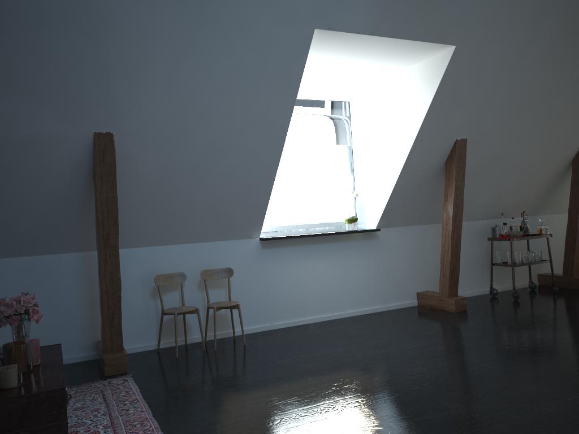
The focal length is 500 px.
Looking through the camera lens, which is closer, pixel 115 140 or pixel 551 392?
pixel 551 392

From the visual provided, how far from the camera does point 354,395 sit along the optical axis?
316 centimetres

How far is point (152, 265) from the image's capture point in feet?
15.3

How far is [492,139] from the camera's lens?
18.1ft

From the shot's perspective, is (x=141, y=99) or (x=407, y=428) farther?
(x=141, y=99)

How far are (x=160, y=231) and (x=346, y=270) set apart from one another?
6.92 feet

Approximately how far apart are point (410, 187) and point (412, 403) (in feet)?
9.83

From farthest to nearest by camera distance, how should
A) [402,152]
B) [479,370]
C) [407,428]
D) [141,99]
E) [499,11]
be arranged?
[402,152]
[499,11]
[141,99]
[479,370]
[407,428]

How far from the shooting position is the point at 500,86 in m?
5.03

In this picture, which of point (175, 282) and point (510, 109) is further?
point (510, 109)

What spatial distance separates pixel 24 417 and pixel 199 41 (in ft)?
8.63

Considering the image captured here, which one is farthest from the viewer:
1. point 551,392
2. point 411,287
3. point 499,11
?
point 411,287

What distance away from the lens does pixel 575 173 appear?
633cm

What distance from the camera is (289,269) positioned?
5272 mm

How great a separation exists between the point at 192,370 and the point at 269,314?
4.59 ft

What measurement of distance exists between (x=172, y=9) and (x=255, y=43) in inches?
26.1

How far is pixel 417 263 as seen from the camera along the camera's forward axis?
19.7 ft

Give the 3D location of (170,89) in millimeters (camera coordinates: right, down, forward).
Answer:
(-890, -953, 3749)

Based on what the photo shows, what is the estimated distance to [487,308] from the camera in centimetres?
553

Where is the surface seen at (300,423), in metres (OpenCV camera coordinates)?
(0.06, 1.14, 2.78)

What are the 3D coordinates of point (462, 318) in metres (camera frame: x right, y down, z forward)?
(1.77, 1.04, 5.13)

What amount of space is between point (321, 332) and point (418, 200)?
1934 millimetres

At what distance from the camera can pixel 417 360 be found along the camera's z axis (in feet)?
12.5
